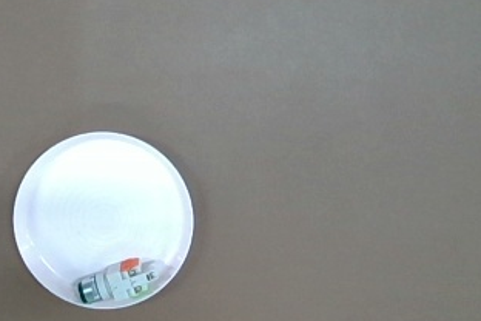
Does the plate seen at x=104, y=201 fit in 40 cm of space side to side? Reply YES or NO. YES
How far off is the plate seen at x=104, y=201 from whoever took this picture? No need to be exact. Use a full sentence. From where the picture was taken, the plate seen at x=104, y=201 is about 0.62 m away.
